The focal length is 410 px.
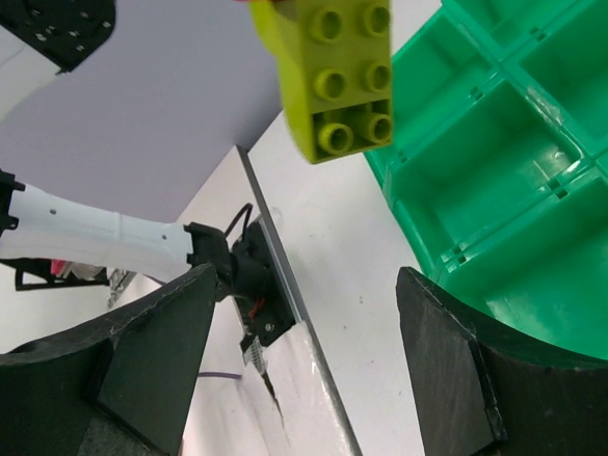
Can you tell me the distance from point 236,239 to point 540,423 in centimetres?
67.5

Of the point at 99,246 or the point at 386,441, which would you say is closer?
the point at 386,441

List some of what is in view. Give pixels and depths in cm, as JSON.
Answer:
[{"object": "yellow-green lego", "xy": [338, 74], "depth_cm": 11.7}]

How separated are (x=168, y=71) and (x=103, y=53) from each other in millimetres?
95

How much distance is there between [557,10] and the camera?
31.8 cm

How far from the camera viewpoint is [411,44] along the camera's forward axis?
433 millimetres

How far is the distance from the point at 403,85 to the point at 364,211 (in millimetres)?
161

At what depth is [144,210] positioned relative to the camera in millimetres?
848

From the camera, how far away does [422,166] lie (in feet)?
1.335

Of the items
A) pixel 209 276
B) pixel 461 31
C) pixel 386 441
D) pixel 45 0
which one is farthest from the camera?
pixel 386 441

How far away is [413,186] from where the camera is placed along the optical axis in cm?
42.8

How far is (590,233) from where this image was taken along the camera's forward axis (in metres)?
0.332

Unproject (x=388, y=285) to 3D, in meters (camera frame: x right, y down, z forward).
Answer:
(0.098, 0.066, 0.472)

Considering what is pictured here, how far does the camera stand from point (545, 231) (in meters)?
0.315

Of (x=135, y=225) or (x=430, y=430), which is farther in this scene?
(x=135, y=225)

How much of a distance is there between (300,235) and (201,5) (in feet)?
1.220

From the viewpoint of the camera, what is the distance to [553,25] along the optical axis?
0.318m

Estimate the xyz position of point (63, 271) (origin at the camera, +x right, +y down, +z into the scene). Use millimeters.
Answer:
(-793, 144, 1369)
